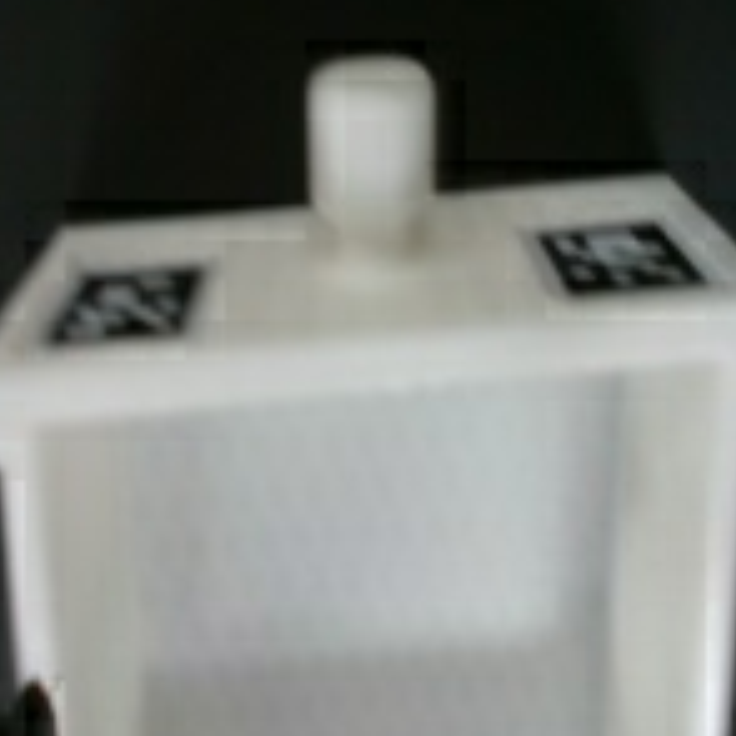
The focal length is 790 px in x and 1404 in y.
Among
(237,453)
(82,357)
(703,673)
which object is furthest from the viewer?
(237,453)

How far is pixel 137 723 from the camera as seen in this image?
158mm

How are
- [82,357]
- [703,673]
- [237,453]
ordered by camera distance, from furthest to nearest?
1. [237,453]
2. [703,673]
3. [82,357]

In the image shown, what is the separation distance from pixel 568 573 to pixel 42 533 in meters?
0.100

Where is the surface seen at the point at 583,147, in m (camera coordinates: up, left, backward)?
(0.023, -0.040, -0.146)

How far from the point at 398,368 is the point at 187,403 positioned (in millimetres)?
30

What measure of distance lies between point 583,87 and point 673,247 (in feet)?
0.089

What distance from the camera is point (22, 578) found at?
115mm

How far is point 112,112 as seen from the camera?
14.0 cm

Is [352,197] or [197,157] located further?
[197,157]

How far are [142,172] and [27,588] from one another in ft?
0.155

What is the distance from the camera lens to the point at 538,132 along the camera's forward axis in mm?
145

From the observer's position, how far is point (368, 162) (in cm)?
11.7

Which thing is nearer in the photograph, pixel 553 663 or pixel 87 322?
pixel 87 322

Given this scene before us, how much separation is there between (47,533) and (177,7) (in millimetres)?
55

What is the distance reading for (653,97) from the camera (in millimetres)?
146

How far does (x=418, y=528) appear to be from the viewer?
0.158 meters

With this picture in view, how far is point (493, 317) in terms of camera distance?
0.114 metres

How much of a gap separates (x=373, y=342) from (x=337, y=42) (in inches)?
1.66

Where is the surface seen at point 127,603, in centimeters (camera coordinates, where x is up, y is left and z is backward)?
(-2.6, 4.7, -15.3)

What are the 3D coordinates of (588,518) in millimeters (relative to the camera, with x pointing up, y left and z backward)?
(-17, -44, -159)

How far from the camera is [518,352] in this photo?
0.112 meters

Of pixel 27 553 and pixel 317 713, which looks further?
pixel 317 713
